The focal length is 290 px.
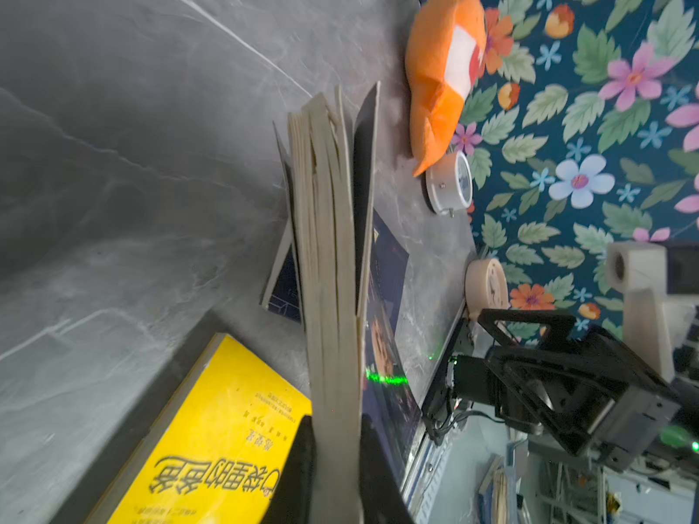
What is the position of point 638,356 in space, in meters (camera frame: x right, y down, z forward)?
(0.216, 0.066, 0.226)

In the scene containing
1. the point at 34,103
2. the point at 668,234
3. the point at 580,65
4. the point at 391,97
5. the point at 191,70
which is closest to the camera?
the point at 34,103

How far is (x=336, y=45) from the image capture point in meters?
0.31

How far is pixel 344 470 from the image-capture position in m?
0.08

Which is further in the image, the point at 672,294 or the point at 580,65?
the point at 580,65

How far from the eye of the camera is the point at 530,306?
70.7 centimetres

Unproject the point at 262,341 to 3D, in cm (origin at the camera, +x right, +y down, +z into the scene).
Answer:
(-6.8, 5.8, 22.4)

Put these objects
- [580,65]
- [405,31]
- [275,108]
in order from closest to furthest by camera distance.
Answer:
1. [275,108]
2. [405,31]
3. [580,65]

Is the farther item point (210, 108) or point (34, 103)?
point (210, 108)

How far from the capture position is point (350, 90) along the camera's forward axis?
12.79 inches

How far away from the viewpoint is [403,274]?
370mm

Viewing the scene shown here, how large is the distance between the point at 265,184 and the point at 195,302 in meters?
0.10

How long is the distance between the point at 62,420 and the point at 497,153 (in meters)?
0.67

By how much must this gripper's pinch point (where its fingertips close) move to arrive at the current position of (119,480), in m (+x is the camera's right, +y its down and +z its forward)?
(-0.116, 0.055, 0.053)

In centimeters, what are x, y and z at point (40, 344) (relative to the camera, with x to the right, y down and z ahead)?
(-14.7, 3.7, 13.3)

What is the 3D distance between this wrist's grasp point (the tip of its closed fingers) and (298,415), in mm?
150

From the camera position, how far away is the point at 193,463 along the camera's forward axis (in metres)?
0.17

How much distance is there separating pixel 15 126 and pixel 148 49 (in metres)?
0.08

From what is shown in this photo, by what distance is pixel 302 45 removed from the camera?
0.27 m

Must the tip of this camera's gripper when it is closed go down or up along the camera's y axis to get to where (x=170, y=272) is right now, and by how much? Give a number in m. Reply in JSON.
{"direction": "up", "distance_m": 0.046}

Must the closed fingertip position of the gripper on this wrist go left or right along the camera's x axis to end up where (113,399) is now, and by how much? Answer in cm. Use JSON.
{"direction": "left", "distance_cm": 12.4}

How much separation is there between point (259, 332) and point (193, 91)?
0.540 feet

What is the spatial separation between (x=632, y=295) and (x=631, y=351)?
0.134ft

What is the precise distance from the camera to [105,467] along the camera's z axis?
0.15m

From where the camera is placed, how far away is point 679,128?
0.44m

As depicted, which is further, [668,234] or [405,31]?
[668,234]

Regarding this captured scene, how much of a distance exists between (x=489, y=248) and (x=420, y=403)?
417mm
